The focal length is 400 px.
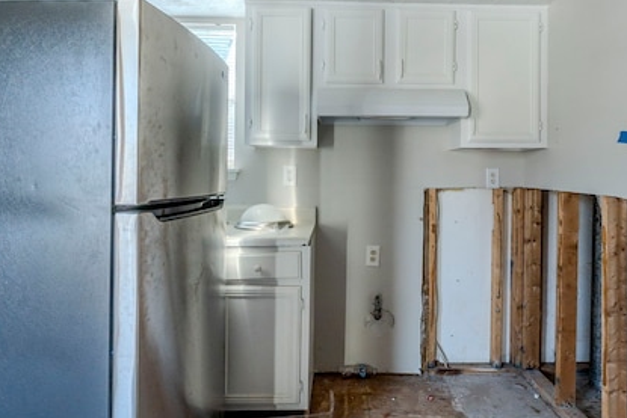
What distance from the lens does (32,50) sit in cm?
104

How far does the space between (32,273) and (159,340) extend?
360mm

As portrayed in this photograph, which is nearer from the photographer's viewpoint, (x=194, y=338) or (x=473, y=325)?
(x=194, y=338)

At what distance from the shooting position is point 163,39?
1116 millimetres

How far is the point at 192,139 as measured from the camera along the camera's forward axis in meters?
1.35

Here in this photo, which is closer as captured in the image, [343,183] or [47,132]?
[47,132]

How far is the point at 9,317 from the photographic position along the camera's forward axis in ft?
3.66

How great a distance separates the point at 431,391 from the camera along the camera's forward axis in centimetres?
226

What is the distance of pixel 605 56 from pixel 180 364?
6.24 feet

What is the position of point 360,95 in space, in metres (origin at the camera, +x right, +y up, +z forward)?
(0.24, 0.57, 1.97)

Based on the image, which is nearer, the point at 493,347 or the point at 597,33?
the point at 597,33

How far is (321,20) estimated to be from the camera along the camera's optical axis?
6.57 ft

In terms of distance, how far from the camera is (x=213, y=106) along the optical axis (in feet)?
5.04

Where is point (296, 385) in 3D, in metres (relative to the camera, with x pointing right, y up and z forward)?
(-0.07, -0.81, 1.96)

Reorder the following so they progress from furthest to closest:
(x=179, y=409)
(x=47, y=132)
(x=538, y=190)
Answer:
(x=538, y=190) > (x=179, y=409) > (x=47, y=132)

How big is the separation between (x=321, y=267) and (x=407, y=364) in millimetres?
775

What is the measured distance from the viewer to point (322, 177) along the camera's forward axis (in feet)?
7.83

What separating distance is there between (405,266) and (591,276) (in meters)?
1.08

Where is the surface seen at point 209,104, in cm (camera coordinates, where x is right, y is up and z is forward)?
(-37, 39, 148)

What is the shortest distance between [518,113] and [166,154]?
5.70 feet

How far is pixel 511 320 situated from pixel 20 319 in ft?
7.80

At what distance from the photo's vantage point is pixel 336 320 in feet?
8.10

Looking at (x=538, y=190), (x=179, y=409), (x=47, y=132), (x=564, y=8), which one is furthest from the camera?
(x=538, y=190)
